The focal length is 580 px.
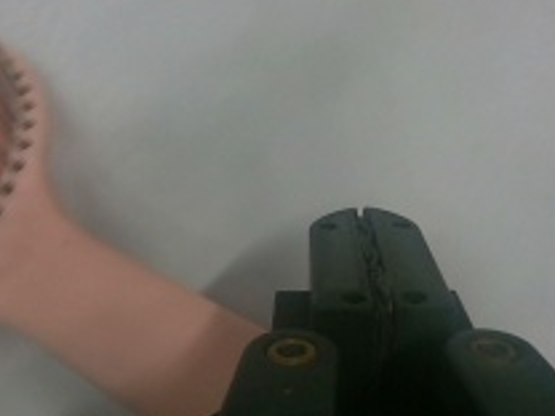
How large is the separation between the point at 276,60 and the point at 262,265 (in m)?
0.050

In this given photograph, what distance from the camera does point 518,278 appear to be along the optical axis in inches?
4.96

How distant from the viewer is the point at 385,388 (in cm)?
7.8

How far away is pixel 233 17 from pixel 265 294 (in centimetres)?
6.8

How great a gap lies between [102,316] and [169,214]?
0.034 m

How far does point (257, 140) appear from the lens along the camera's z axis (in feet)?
0.440

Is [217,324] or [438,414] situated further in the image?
[217,324]

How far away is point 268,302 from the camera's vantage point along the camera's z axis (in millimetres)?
123

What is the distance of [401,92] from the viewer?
0.138 m

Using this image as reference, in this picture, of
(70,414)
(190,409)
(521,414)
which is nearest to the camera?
(521,414)

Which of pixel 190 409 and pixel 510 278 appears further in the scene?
pixel 510 278

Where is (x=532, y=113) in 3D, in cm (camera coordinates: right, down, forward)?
(6.1, -2.3, 13.8)

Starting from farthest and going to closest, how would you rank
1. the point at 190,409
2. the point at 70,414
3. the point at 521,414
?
the point at 70,414 > the point at 190,409 > the point at 521,414

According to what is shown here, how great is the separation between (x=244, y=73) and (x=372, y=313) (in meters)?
0.079

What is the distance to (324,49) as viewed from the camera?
141 millimetres

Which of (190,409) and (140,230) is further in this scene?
(140,230)

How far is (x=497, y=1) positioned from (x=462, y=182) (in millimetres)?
50

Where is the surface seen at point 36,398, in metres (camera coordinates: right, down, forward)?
(-0.049, 0.039, 0.117)

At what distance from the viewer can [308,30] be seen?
0.143 meters

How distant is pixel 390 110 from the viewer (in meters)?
0.137

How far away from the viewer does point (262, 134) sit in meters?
0.134

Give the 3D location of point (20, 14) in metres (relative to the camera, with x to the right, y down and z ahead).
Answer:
(-0.061, -0.046, 0.142)

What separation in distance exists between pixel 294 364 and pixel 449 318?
0.078 feet
